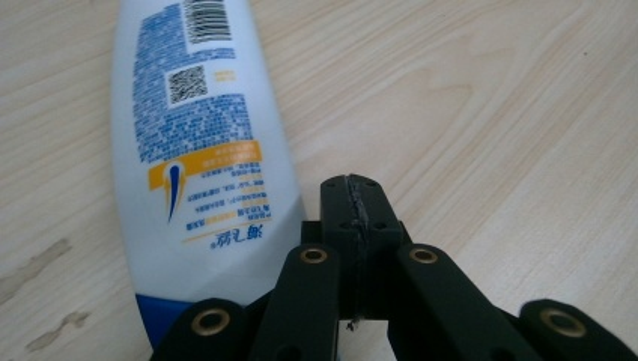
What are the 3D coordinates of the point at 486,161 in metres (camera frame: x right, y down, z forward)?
(0.078, -0.008, 0.149)

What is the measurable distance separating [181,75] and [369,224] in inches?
3.36

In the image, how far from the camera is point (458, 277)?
64 millimetres

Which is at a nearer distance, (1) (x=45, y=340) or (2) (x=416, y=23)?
(1) (x=45, y=340)

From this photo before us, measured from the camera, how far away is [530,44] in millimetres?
182

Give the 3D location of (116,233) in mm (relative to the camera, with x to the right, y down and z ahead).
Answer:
(-75, 20, 122)

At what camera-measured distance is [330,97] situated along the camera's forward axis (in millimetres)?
155

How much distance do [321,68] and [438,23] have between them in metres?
0.077

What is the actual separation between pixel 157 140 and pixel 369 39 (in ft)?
0.391

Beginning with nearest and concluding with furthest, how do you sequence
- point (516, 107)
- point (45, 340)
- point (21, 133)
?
1. point (45, 340)
2. point (21, 133)
3. point (516, 107)

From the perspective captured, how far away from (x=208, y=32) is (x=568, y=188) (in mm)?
168

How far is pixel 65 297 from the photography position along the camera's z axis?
11.2 cm

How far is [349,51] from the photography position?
0.167m

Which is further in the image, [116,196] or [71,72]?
[71,72]

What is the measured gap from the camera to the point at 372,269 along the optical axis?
78 mm

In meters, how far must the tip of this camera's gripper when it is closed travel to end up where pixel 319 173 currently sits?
0.030

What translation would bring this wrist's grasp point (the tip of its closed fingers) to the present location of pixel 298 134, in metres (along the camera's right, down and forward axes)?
(-0.019, -0.027, 0.033)

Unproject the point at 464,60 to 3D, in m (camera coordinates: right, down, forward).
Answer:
(0.078, -0.063, 0.173)

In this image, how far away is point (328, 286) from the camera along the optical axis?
0.061 metres

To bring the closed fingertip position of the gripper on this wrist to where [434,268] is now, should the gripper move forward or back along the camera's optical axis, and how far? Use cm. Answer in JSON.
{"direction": "back", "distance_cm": 4.6}

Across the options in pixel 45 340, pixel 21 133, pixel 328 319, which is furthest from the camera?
pixel 21 133

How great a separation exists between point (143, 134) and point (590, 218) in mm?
187

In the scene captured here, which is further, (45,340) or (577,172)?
(577,172)

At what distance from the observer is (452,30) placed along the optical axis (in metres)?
0.181

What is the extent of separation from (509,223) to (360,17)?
0.423 ft

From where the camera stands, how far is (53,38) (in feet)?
0.506

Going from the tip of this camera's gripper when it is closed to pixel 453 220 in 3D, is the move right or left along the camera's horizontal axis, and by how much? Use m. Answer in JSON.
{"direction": "right", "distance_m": 0.046}
